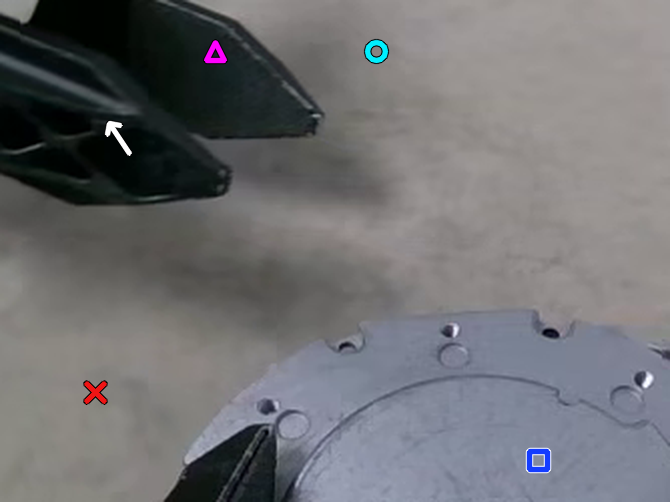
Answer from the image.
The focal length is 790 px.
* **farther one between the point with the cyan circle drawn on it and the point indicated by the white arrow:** point with the cyan circle drawn on it
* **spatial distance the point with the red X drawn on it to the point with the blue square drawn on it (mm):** 91
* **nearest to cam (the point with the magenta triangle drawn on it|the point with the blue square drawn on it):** point with the blue square drawn on it
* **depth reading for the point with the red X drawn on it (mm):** 153
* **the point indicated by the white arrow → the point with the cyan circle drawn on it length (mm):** 119
